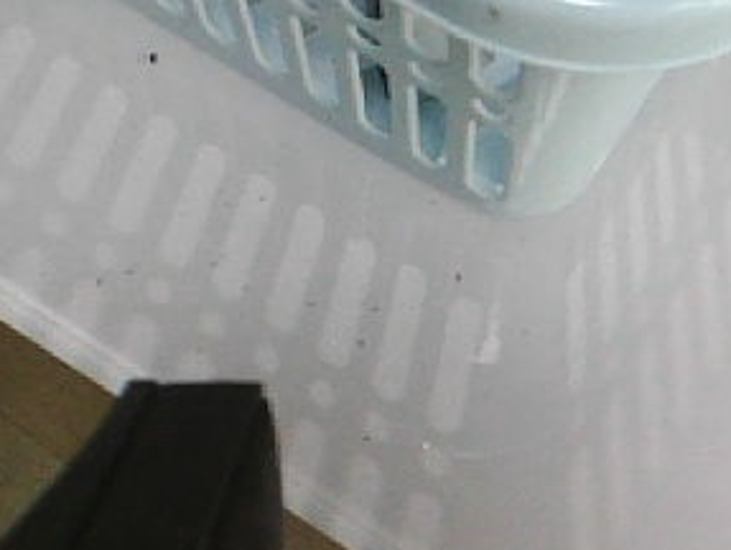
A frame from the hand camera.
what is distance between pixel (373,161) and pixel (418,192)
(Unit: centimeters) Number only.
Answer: 1.9
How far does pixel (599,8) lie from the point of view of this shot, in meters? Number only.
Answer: 0.219
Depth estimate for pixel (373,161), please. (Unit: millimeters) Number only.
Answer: 414
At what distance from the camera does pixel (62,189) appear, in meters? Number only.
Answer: 0.412
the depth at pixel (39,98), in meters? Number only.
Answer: 0.423
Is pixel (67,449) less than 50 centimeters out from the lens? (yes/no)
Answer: No.
